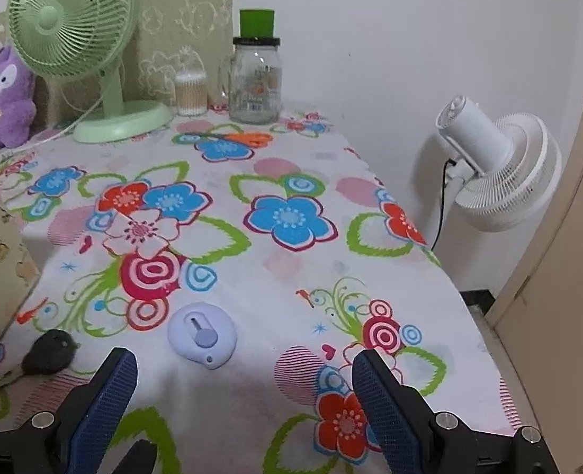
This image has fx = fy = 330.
Of the surface at x=34, y=143 and the surface at x=346, y=376, the one in front from the camera's view is the surface at x=346, y=376.
Measured from the camera, the farther of the surface at x=404, y=109 and the surface at x=257, y=248 is the surface at x=404, y=109.
From where the picture was taken, the surface at x=236, y=310 is about 20.2 centimetres away.
The surface at x=374, y=373 lies at roughly 9.7 centimetres from the camera.
The camera's distance to the surface at x=226, y=40 comes out to 52.1 centimetres.
